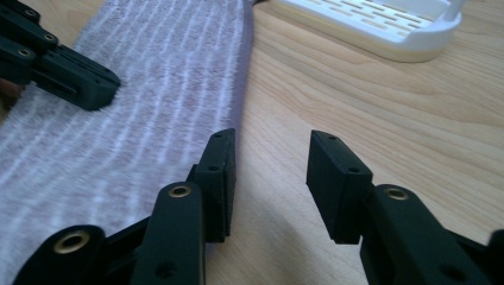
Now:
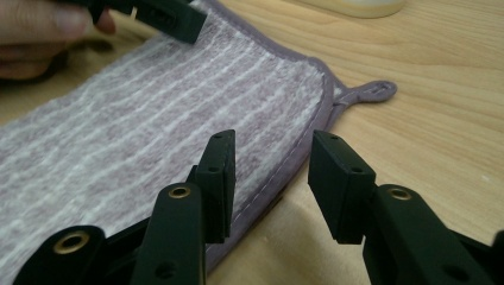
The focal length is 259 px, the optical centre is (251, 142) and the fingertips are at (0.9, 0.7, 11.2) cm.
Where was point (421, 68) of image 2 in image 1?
[460, 125]
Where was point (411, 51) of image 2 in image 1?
[449, 105]
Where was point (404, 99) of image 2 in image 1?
[440, 159]
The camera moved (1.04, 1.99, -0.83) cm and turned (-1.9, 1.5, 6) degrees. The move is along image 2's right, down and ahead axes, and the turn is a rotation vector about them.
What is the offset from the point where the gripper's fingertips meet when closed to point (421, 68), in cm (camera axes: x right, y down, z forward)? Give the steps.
Same point in image 1: (460, 125)
Lens distortion: small
Corrected for the turn = (460, 125) rotated by (1.9, -1.5, -6) degrees = (447, 96)
Disparity in y = 96 - 68 = 28 px
Pixels from centre = 96 - 142 = -46 px
Depth = (focal length * move down - pixels from centre * move ahead) / disparity = (259 * 1.99 - (-46) * (-0.83)) / 28 = (515.41 - 38.18) / 28 = 477.23 / 28 = 17.0 cm
Right of the camera = (x - centre x) * depth / focal length = (421 - 251) * 17.0 / 259 = 11.2 cm
Down from the camera = (y - centre y) * depth / focal length = (68 - 142) * 17.0 / 259 = -4.9 cm
Offset = (right, down, depth) - fingertips = (11.2, -4.9, 17.0) - (0.9, 0.7, 11.2) = (10.3, -5.6, 5.8) cm
If I closed now, would that point be between the fingertips? no
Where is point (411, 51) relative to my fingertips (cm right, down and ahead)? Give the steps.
Same point in image 1: (449, 105)
Lens distortion: small
Corrected for the turn = (449, 105) rotated by (1.9, -1.5, -6) degrees = (434, 77)
Disparity in y = 77 - 51 = 26 px
Pixels from centre = 77 - 142 = -65 px
Depth = (focal length * move down - pixels from centre * move ahead) / disparity = (259 * 1.99 - (-65) * (-0.83)) / 26 = (515.41 - 53.95) / 26 = 461.46 / 26 = 17.7 cm
Right of the camera ~ 11.1 cm
Down from the camera ~ -6.3 cm
Offset = (right, down, depth) - fingertips = (11.1, -6.3, 17.7) - (0.9, 0.7, 11.2) = (10.2, -7.0, 6.5) cm
If I closed now, would that point be between the fingertips? no
